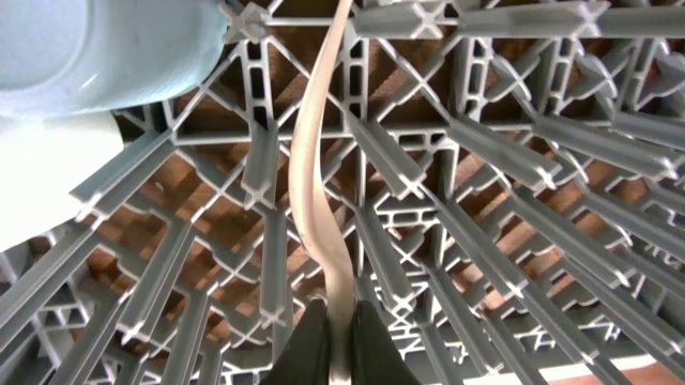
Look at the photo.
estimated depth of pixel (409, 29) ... 10.6cm
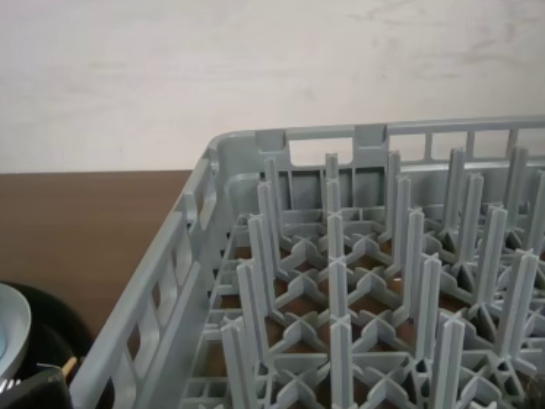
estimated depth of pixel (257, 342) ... 30.8cm
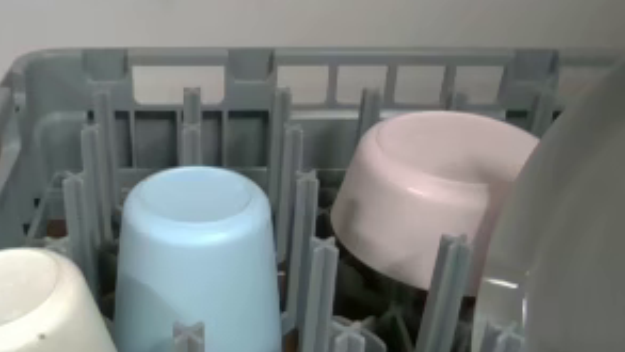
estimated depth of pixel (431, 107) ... 49.1cm
